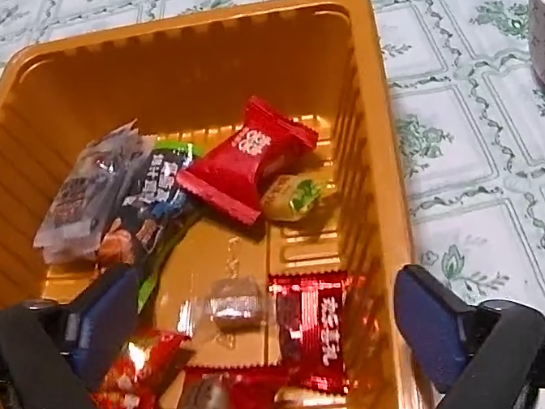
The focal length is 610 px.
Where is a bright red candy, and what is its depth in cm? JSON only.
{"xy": [248, 160], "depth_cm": 29.8}
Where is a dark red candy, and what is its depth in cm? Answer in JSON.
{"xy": [311, 330], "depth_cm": 23.8}
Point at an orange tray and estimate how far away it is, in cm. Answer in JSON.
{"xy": [374, 89], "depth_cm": 26.2}
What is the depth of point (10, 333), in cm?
8.1
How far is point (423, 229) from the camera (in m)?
0.28
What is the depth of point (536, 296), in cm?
24.1
